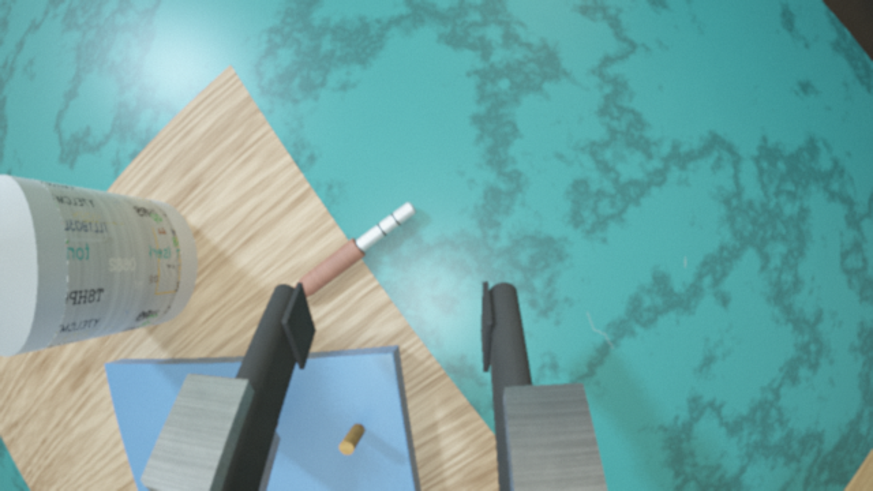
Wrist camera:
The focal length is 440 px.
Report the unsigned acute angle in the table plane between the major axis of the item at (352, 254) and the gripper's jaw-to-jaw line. Around 35°
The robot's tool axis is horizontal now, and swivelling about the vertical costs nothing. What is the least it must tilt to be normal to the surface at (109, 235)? Around 0°
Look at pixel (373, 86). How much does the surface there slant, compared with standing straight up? Around 90°
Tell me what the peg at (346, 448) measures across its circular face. Around 6 mm
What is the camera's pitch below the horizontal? Around 86°
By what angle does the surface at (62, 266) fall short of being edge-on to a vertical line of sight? Around 0°
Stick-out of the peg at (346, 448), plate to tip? Around 20 mm
